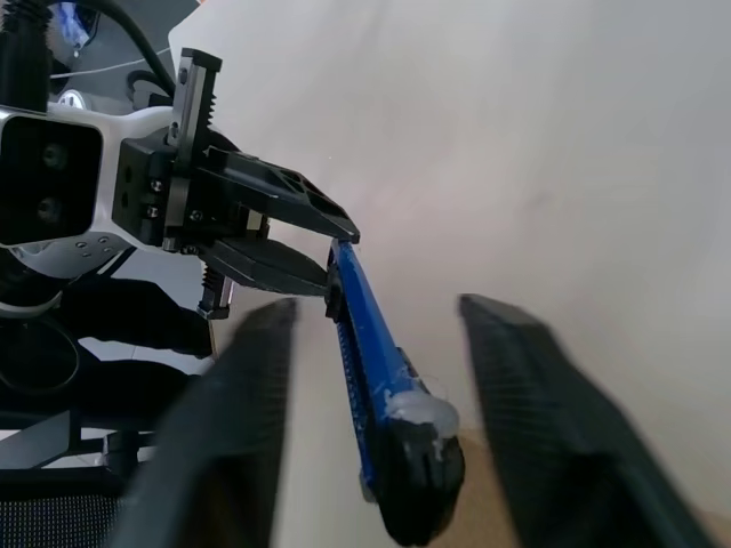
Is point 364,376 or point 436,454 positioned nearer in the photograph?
point 436,454

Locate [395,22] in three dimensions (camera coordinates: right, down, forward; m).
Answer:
(0.023, -0.161, 0.287)

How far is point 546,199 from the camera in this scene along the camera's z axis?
199mm

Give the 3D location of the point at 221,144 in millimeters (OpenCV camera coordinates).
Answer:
(-54, -50, 175)

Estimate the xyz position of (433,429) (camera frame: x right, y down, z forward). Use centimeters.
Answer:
(1.1, 2.4, 6.8)

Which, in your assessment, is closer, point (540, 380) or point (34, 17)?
point (540, 380)

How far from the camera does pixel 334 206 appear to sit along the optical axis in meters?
0.15

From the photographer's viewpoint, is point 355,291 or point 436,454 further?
point 355,291

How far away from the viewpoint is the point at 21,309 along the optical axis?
11.44 inches

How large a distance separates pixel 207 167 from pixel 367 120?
0.437 ft

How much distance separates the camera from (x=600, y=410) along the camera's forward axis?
0.06 m

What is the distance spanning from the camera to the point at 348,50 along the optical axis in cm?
30.4

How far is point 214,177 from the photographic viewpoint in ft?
0.55

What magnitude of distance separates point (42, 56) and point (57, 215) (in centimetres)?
5.4

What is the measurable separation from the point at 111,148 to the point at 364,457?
15.8 cm

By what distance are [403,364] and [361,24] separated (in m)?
0.29

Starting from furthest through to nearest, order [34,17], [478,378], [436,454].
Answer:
[34,17], [478,378], [436,454]

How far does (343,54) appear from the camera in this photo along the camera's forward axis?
0.31 metres

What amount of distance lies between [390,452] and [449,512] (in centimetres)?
1.2

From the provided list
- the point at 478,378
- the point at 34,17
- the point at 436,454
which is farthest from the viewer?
the point at 34,17

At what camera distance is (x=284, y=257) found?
17.0 centimetres

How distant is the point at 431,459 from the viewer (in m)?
0.07

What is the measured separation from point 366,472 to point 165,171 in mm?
132
